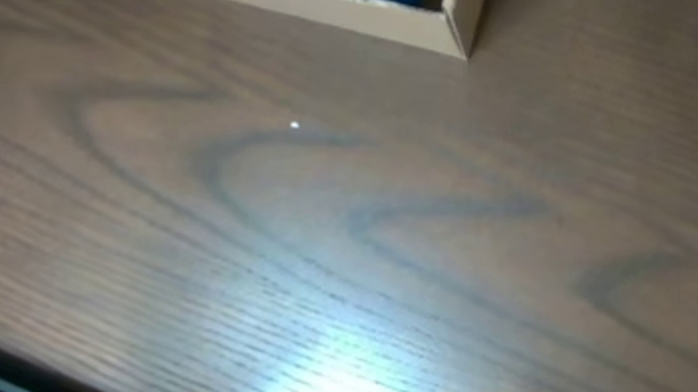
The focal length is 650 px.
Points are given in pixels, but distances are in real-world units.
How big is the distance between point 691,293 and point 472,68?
17.3cm

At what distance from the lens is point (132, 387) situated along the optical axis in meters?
0.413

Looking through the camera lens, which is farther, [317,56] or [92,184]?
[92,184]

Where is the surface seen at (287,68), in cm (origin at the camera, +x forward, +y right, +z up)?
(38.4, -3.4, 7.3)

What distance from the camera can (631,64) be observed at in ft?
1.104

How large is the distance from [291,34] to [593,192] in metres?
0.193

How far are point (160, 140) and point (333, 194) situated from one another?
0.363ft

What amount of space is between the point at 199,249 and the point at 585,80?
0.244 metres

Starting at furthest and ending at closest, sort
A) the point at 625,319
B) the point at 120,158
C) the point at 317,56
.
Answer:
the point at 120,158 > the point at 317,56 > the point at 625,319

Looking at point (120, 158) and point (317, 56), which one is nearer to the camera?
point (317, 56)

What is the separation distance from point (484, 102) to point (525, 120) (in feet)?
0.083

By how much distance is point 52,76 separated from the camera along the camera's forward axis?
421mm

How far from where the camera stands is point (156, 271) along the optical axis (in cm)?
40.7

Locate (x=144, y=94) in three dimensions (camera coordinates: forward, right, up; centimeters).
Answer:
(40.6, -12.0, 6.0)

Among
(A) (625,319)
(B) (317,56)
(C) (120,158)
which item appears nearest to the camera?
(A) (625,319)

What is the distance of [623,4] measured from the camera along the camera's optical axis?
337 mm

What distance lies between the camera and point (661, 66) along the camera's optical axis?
333mm

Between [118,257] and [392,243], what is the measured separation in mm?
170

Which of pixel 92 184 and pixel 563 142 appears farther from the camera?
pixel 92 184

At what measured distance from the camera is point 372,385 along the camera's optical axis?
0.375 metres

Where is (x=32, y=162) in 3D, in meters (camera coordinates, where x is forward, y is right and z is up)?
(0.426, -0.192, 0.020)

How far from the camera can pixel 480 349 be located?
0.359 meters

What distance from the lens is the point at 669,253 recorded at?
1.091ft
